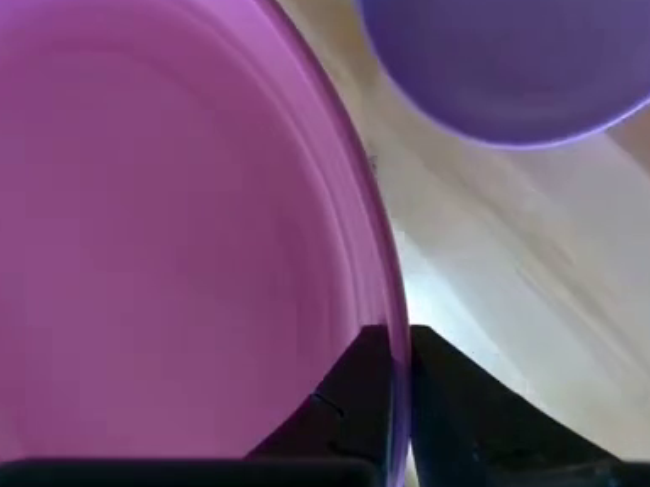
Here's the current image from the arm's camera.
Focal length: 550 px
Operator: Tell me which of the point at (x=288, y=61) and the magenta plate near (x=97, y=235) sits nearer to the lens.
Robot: It's the point at (x=288, y=61).
